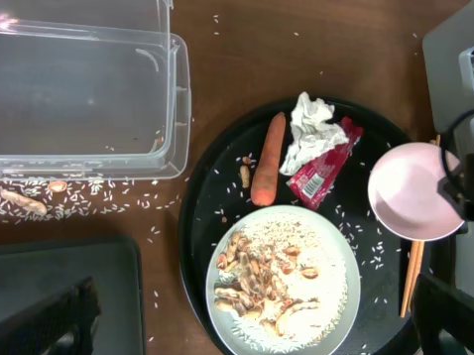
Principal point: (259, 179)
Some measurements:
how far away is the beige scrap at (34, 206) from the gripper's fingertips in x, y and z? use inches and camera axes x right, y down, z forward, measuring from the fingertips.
(-9.7, -0.1, 10.1)

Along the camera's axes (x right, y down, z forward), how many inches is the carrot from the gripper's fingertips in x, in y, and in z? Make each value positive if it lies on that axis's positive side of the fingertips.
(0.4, -1.4, 11.4)

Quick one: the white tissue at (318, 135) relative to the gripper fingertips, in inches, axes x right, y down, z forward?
(3.1, -3.5, 12.4)

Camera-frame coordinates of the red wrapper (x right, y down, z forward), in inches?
(2.6, 0.3, 16.4)

